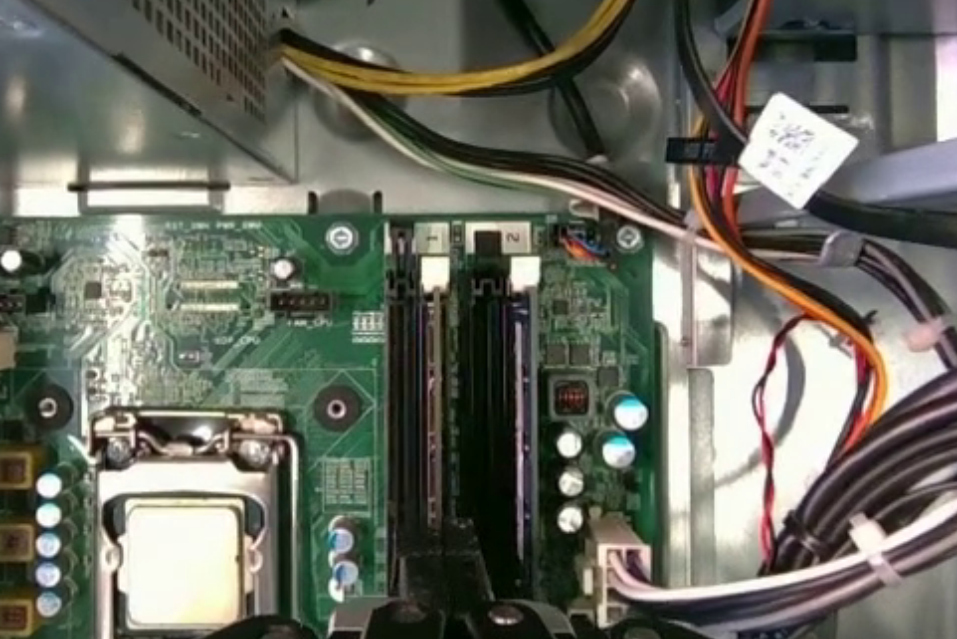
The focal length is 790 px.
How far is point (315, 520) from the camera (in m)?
0.199
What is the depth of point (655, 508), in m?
0.195
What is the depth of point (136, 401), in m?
0.202
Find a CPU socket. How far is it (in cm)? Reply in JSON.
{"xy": [193, 488], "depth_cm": 19.5}
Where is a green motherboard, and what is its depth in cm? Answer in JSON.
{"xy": [66, 444], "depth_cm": 20.2}
